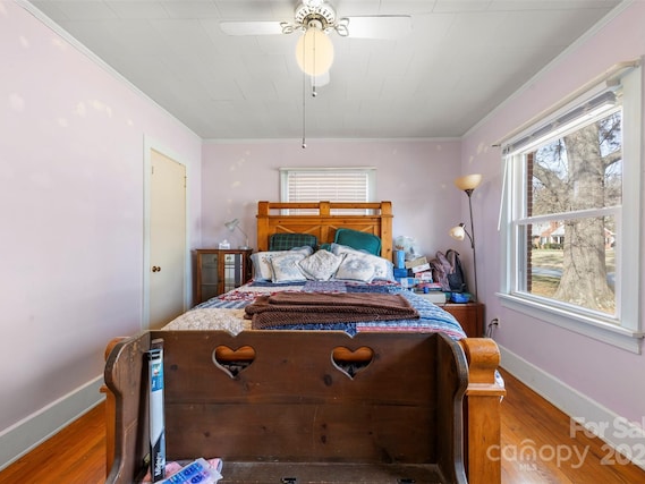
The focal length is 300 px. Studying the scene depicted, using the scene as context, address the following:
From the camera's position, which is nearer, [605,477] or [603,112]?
[605,477]

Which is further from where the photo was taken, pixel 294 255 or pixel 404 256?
pixel 404 256

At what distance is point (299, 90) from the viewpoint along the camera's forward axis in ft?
8.19

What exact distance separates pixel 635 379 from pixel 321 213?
9.27 ft

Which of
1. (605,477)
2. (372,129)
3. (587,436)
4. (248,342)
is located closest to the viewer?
(248,342)

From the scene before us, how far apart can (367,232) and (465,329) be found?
1477 millimetres

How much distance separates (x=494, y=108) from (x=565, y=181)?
110 cm

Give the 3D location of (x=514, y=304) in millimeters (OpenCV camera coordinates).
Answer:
(1683, 548, 2605)

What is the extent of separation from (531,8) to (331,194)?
8.05ft

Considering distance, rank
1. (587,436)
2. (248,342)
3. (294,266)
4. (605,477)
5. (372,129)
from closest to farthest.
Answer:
(248,342), (605,477), (587,436), (294,266), (372,129)

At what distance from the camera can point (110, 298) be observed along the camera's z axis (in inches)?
88.3

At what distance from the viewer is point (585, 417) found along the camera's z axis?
1.81m

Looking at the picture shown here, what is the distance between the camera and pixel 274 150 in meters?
3.75

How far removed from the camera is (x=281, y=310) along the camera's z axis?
1.41 meters

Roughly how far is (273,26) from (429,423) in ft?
6.13

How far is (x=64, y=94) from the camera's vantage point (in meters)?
1.86

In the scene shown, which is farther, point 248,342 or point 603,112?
point 603,112

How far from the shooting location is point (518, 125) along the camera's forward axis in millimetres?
2559

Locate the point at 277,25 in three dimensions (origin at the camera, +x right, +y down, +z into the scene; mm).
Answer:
(-233, -1113, 1532)

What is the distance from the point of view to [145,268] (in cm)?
264

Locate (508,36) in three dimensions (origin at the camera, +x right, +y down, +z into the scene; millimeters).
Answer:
(1163, -1282, 1855)

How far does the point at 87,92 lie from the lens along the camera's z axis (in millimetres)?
2043

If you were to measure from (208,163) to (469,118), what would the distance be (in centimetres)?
309
